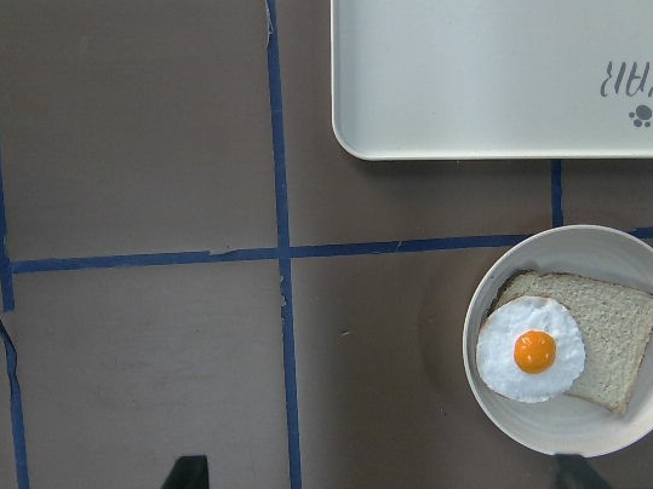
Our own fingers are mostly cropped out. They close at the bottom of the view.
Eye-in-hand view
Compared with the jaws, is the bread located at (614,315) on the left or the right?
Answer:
right
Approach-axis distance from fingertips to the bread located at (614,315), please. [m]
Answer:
0.319 m
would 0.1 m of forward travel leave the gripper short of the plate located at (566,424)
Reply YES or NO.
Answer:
YES
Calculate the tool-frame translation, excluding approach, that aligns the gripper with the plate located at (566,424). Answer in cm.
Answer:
right: 19.5 cm, down: 11.6 cm
